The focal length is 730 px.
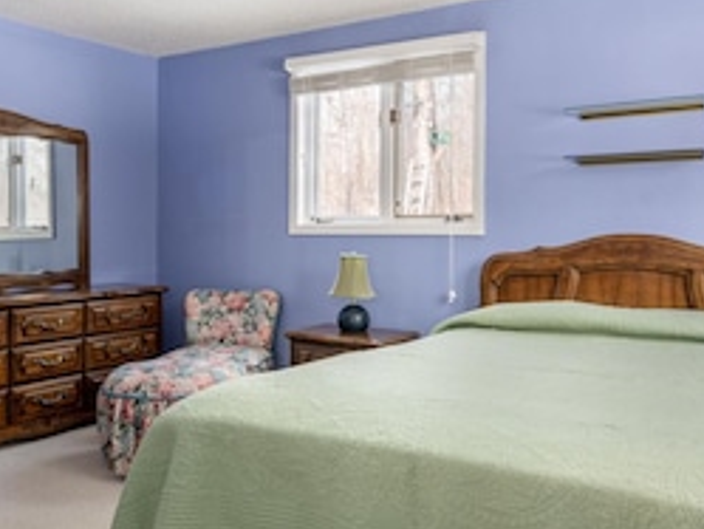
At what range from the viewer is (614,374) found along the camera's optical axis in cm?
229

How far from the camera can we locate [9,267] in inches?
175

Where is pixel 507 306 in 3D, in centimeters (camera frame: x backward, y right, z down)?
(-333, 72, 19)

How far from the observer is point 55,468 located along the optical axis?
3.82m

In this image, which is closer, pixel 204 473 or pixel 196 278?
pixel 204 473

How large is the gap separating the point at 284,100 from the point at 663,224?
2492 millimetres

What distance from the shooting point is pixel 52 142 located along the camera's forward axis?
4.68 metres

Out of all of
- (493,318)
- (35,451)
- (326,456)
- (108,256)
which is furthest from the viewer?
(108,256)

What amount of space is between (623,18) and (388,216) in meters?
1.69

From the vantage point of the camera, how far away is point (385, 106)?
4361mm

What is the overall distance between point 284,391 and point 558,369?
0.94m

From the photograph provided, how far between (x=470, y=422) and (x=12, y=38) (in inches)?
158

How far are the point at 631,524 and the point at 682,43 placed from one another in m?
2.79

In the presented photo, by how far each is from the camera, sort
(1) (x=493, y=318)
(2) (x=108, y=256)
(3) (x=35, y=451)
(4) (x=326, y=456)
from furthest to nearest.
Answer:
(2) (x=108, y=256)
(3) (x=35, y=451)
(1) (x=493, y=318)
(4) (x=326, y=456)

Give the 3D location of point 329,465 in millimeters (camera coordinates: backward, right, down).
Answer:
(-1700, -48, 455)

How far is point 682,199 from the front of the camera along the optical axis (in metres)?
3.39

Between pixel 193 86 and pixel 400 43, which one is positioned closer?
pixel 400 43

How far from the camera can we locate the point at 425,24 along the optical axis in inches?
164

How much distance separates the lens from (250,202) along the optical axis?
16.2 ft

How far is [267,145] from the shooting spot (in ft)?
15.8

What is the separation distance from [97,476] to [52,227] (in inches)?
69.6

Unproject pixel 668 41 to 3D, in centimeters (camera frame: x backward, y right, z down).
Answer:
(-341, 153, -108)

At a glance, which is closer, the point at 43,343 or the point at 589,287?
the point at 589,287
